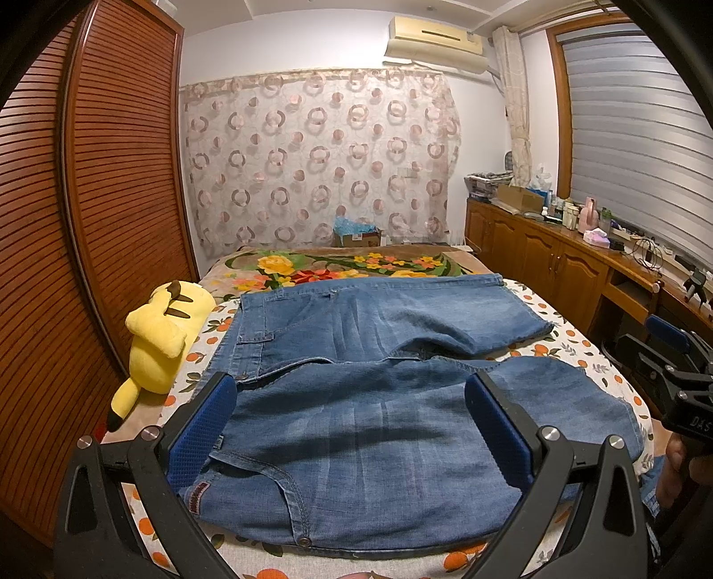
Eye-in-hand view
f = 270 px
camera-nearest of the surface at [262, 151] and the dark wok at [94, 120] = no dark wok in this image
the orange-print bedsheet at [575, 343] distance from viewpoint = 35.3 cm
